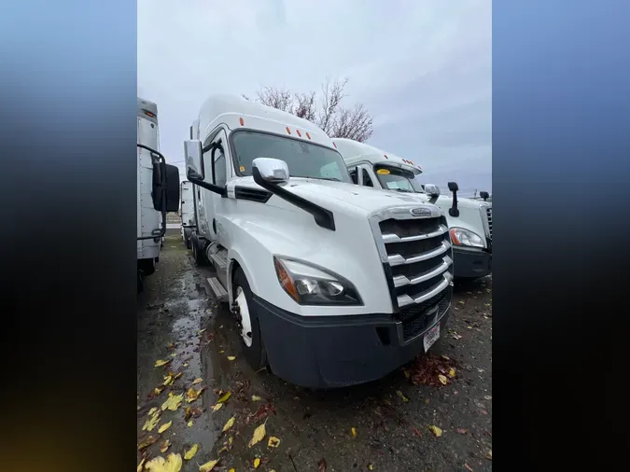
depth at the truck windshield at (289, 154): 4.39 m
dist the truck hood at (345, 194) to the truck windshield at (289, 154): 1.71 m
real length of the truck hood at (345, 194): 2.02 m
the truck hood at (345, 194) depth (from camera): 3.08 m
